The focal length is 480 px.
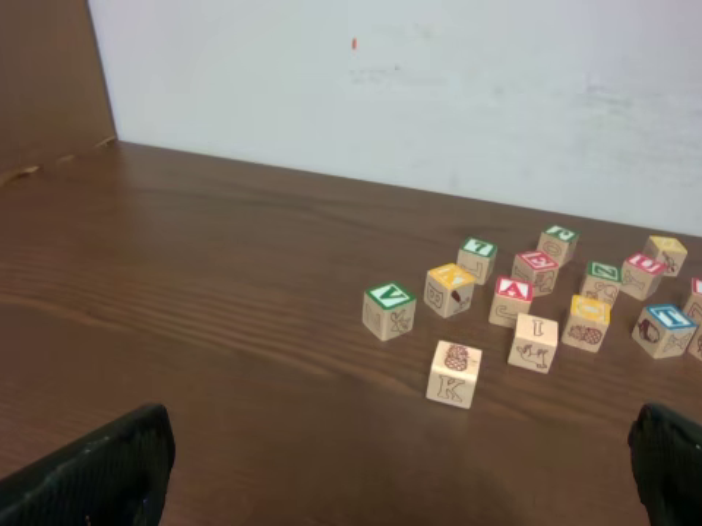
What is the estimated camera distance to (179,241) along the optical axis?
48.5 cm

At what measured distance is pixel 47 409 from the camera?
0.307 meters

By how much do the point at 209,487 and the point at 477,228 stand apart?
1.264ft

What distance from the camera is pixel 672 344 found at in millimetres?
348

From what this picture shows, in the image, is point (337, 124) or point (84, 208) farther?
point (337, 124)

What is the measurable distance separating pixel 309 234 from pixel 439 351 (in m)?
0.235

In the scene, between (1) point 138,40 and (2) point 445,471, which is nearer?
(2) point 445,471

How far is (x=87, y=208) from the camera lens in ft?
1.767

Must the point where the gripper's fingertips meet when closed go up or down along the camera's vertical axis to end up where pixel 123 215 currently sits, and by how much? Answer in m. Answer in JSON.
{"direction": "up", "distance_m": 0.084}

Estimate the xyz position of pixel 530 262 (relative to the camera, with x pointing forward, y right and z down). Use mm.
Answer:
(415, 162, -1)

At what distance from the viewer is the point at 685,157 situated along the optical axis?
1.662 ft

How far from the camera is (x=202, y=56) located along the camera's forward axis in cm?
62.6

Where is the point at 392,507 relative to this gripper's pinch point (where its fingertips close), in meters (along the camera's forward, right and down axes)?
(0.159, 0.014, 0.098)

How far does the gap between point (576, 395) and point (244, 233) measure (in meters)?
0.348

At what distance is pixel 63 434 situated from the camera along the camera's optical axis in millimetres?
292

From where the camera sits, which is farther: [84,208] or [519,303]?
[84,208]

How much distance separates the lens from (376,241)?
1.640 ft

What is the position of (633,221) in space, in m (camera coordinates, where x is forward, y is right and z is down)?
(0.561, 0.355, -0.052)

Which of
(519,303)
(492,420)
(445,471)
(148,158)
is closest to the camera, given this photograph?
(445,471)

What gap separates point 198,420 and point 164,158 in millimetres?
474

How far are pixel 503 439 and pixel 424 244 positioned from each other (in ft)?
0.801

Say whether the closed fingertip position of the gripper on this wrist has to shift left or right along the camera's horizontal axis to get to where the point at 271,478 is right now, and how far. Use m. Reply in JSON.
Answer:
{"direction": "left", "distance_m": 0.052}

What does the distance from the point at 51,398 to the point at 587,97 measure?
563 mm

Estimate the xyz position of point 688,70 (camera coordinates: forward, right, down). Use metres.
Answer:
(0.467, 0.358, -0.205)

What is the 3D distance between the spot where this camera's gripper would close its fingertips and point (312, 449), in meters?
0.207

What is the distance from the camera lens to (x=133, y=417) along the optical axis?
0.088 metres

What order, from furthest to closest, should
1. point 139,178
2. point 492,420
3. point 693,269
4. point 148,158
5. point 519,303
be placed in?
point 148,158 > point 139,178 > point 693,269 > point 519,303 > point 492,420
